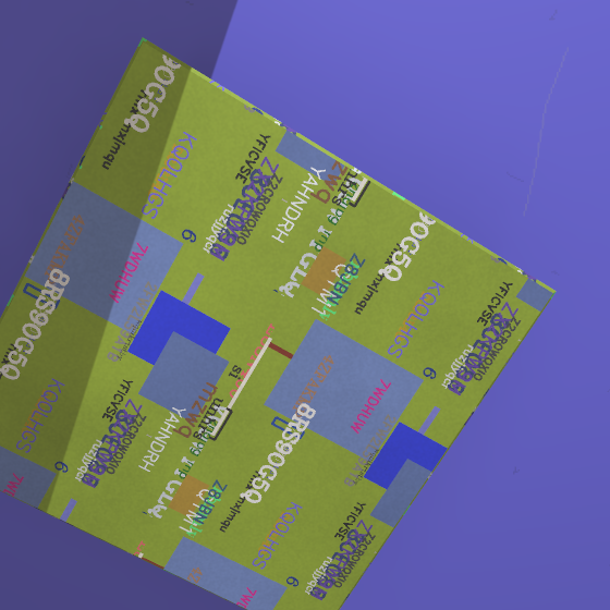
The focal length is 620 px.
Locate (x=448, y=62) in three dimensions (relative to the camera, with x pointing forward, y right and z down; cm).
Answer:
(16.7, 3.9, -6.5)

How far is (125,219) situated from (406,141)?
3.19 inches

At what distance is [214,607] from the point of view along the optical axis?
0.659ft

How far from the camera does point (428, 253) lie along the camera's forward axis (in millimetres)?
138

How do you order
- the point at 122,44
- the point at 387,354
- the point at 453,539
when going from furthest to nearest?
the point at 453,539, the point at 122,44, the point at 387,354

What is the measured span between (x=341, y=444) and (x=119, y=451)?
0.052m

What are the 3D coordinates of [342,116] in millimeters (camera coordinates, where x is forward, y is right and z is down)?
(169, 10, -52)

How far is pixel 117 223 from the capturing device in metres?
0.134

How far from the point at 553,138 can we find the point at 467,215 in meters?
0.031

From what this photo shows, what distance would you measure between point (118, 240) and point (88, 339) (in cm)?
2.4

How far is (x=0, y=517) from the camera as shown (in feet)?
0.628

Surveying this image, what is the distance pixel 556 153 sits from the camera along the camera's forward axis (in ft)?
0.568

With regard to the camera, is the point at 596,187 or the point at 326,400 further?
the point at 596,187

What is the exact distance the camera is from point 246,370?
0.142 meters

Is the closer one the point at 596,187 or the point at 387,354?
the point at 387,354

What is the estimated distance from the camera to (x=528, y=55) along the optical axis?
16.7 cm

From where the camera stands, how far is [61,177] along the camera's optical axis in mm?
170
